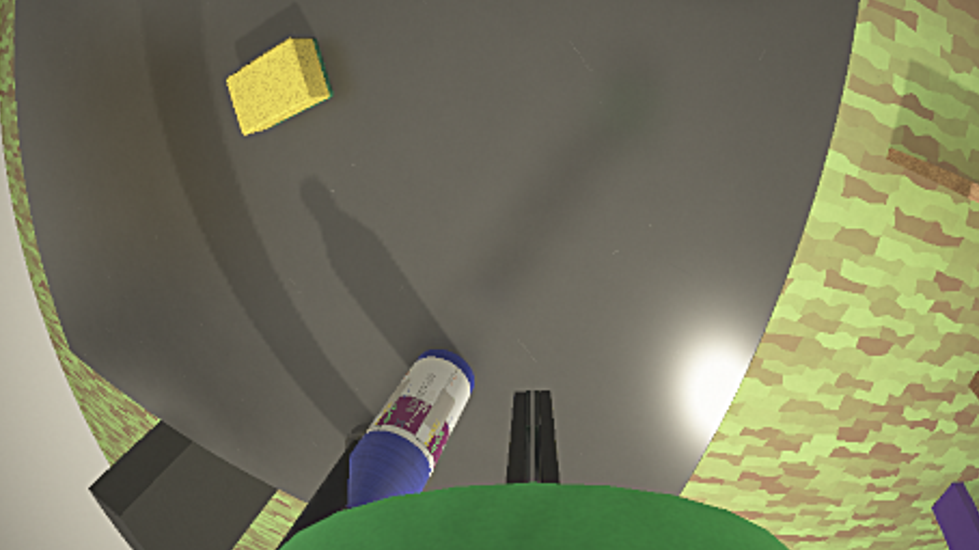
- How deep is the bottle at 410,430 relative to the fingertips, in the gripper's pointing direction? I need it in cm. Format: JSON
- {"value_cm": 18.8}
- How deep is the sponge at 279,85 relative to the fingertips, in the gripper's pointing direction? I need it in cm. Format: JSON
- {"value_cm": 20.6}
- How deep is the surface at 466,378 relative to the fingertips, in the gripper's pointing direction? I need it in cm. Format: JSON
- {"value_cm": 28.1}
